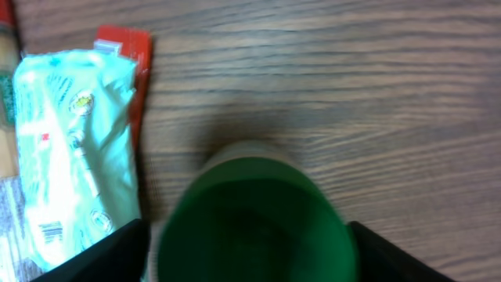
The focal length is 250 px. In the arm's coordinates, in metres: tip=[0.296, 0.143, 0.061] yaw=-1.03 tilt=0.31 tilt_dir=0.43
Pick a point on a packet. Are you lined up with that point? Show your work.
Packet: pixel (73, 88)
Spot straight below the gripper: (247, 233)
Offset right in the image: about -0.079 m
Offset up in the image: about 0.055 m
Image right, in the arm's axes = (cos(yaw), sin(yaw)) = (cos(-1.03), sin(-1.03)) = (0.515, -0.857)
Image up, in the arm's axes = (-sin(yaw), cos(yaw)) = (0.857, 0.515)
Move = offset right * image right + offset up * image up = -0.079 * (0.515, -0.857) + 0.055 * (0.857, 0.515) = (0.006, 0.096) m
Goal = tip + move = (0.296, 0.143) + (0.006, 0.096) = (0.302, 0.239) m
Distance to move = sqrt(0.006^2 + 0.096^2) = 0.096 m
Lined up (within 0.02 m)? 0.096 >= 0.02, so no
